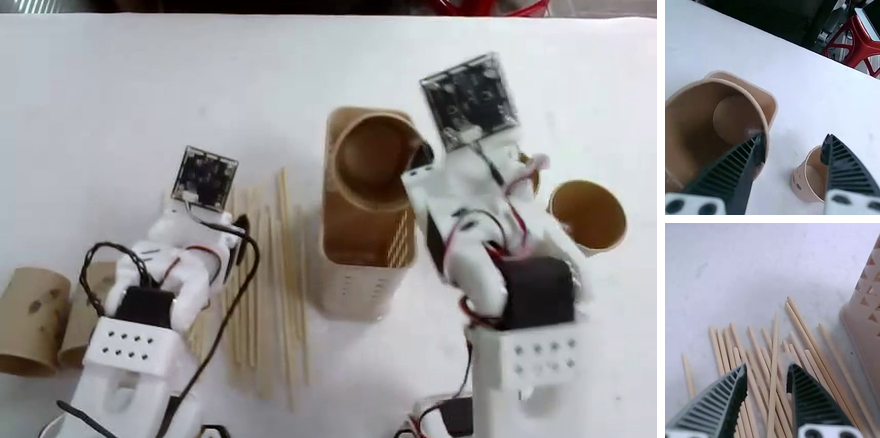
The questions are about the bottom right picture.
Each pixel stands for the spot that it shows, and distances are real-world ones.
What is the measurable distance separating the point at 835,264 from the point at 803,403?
203mm

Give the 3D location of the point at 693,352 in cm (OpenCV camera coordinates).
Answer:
(-8.6, 2.4, 21.7)

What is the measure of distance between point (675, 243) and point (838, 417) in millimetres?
311

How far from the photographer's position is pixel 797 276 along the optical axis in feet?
0.815

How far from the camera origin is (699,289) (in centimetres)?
25.1

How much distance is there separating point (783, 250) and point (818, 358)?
15.0cm

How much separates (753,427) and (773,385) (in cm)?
4.1

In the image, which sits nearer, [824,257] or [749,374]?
[749,374]

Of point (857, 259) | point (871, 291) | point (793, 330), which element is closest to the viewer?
point (871, 291)

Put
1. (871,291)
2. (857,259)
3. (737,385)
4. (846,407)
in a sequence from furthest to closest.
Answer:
(857,259) > (846,407) > (871,291) > (737,385)

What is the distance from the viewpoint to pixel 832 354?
207 mm

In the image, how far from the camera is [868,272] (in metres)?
0.158

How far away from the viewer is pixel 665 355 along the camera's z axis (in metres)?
0.217

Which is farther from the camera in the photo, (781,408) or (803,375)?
(781,408)

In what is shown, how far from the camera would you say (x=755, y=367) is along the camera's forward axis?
0.205m

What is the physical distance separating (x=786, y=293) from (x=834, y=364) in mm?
96

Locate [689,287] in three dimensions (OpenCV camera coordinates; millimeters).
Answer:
(-107, -55, 254)

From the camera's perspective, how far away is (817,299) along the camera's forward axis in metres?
0.233

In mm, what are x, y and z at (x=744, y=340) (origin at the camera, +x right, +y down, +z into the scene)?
(-31, 11, 219)

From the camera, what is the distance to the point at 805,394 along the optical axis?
0.329 feet

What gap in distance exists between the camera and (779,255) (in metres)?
0.265

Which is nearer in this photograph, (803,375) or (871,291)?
(803,375)

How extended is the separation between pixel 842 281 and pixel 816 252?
53 millimetres
